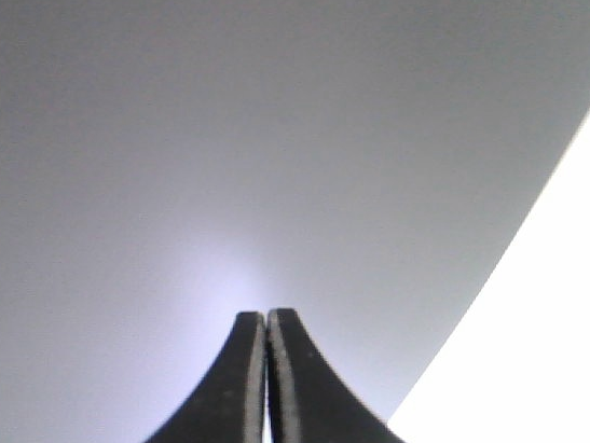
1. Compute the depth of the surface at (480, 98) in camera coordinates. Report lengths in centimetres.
It's roughly 36.2 centimetres from the lens.
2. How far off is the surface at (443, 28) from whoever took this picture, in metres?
I'd say 0.333 metres.
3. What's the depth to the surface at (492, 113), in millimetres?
It's about 369 millimetres away.
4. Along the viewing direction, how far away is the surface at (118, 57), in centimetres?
30.0 centimetres or so.
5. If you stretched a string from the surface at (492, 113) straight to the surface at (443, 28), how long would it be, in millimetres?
I'd say 72 millimetres.
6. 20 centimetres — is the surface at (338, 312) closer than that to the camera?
no
